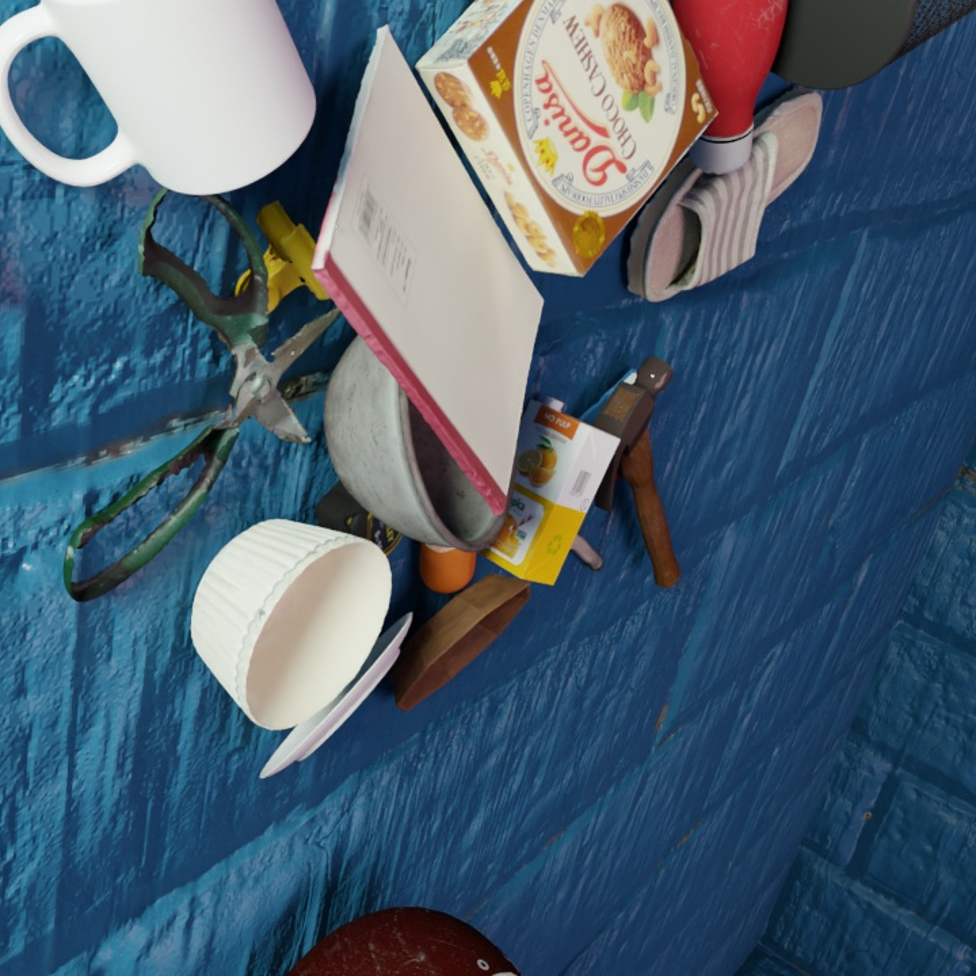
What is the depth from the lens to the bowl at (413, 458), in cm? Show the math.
Opposite edges: (338, 360), (488, 547)
True size parallel to the image plane: about 13.1 cm
Size in pixels = sqrt((488 - 338)^2 + (547 - 360)^2) = 240 px
Focal length: about 1240 px
Distance from the camera = focal length * true size / size in pixels = 1240 * 13.1 / 240 = 67.7 cm
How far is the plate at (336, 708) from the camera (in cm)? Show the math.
Opposite edges: (412, 618), (262, 778)
True size parallel to the image plane: about 13.5 cm
Size in pixels = sqrt((412 - 262)^2 + (778 - 618)^2) = 219 px
Distance from the camera = focal length * true size / size in pixels = 1240 * 13.5 / 219 = 76.4 cm
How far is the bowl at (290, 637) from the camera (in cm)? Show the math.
Opposite edges: (285, 518), (285, 730)
True size parallel to the image plane: about 11.7 cm
Size in pixels = 730 - 518 = 212 px
Distance from the camera = focal length * true size / size in pixels = 1240 * 11.7 / 212 = 68.4 cm
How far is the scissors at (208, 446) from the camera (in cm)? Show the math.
Opposite edges: (209, 195), (112, 590)
True size parallel to the image plane: about 18.7 cm
Size in pixels = sqrt((209 - 112)^2 + (590 - 195)^2) = 407 px
Distance from the camera = focal length * true size / size in pixels = 1240 * 18.7 / 407 = 57.0 cm
